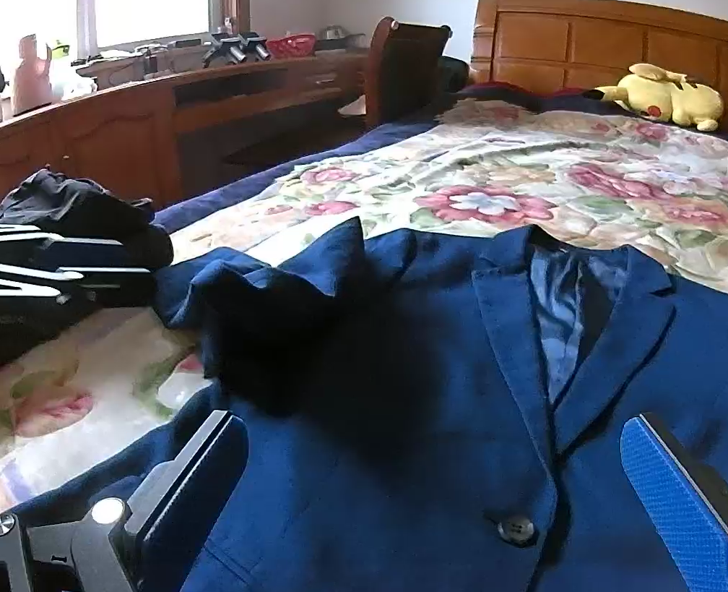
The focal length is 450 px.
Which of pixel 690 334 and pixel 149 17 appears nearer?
pixel 690 334

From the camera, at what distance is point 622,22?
4.344 feet

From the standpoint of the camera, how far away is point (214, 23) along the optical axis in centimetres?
162.7

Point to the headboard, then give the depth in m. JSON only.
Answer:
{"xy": [640, 45], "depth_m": 1.319}

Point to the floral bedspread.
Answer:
(619,200)

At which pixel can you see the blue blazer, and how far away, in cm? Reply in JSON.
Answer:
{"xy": [409, 432], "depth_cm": 25.1}

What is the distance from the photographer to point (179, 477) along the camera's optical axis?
0.292 feet

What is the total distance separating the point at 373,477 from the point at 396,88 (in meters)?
1.294

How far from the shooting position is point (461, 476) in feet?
0.715

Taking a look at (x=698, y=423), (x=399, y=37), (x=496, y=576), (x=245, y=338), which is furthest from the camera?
(x=399, y=37)

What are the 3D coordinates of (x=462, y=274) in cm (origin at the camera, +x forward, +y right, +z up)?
(40.4, 8.7, 1.9)

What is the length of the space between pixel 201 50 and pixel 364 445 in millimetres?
1652

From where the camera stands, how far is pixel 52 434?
9.84 inches

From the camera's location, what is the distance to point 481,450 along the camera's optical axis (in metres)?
0.235

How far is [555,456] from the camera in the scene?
22.3 centimetres

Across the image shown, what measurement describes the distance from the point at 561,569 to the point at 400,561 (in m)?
0.071

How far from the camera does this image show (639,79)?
120.4 cm

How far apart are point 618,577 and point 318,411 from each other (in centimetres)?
18.6

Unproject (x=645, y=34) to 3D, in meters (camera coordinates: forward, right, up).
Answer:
(1.294, 1.020, 0.998)
